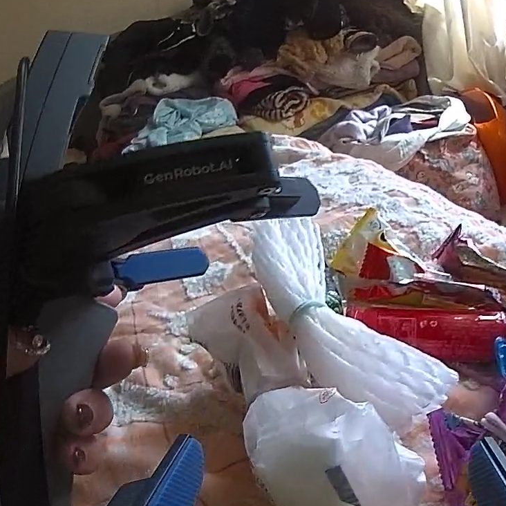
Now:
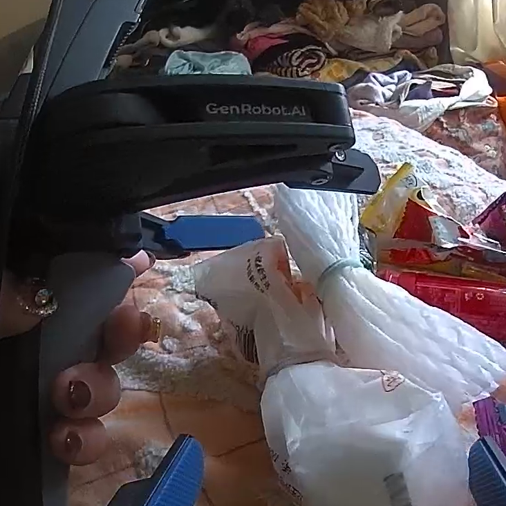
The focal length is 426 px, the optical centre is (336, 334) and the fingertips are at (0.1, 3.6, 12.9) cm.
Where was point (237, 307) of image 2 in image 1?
[223, 346]
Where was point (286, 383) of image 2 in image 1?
[259, 404]
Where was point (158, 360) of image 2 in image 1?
[161, 395]
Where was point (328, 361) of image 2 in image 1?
[298, 385]
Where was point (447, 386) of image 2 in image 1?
[399, 400]
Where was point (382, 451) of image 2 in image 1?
[319, 448]
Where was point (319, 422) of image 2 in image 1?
[274, 428]
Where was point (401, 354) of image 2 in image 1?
[359, 376]
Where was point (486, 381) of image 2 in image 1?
[430, 393]
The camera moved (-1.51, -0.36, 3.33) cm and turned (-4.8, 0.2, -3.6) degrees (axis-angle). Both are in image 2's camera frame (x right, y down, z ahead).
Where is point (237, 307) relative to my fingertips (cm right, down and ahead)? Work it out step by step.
In image 1: (223, 346)
Lens distortion: too large to triangulate
Estimated depth ~ 18.7 cm
Right of the camera ~ -4.5 cm
Down from the camera ~ -1.2 cm
Offset = (right, down, depth) - fingertips = (-4.5, -1.2, 18.7) - (0.1, 3.6, 12.9) = (-4.6, -4.8, 5.8) cm
Is that point where the fingertips would close? no
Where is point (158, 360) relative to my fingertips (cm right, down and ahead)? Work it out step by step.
In image 1: (161, 395)
Lens distortion: too large to triangulate
Estimated depth ~ 21.6 cm
Right of the camera ~ -9.7 cm
Down from the camera ~ 1.4 cm
Offset = (right, down, depth) - fingertips = (-9.7, 1.4, 21.6) - (0.1, 3.6, 12.9) = (-9.8, -2.2, 8.7) cm
Is that point where the fingertips would close? no
